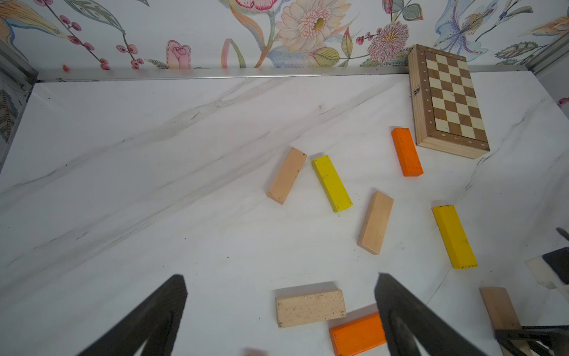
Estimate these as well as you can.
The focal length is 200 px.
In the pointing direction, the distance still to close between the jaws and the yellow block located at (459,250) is 6in.
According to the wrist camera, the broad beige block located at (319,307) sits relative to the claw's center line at 7in down.
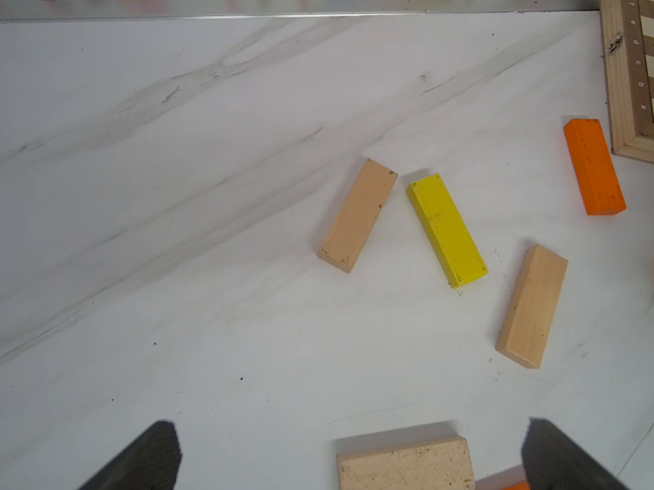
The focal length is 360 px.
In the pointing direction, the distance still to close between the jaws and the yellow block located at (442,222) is 8in.
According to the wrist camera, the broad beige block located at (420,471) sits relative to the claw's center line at 6in down.
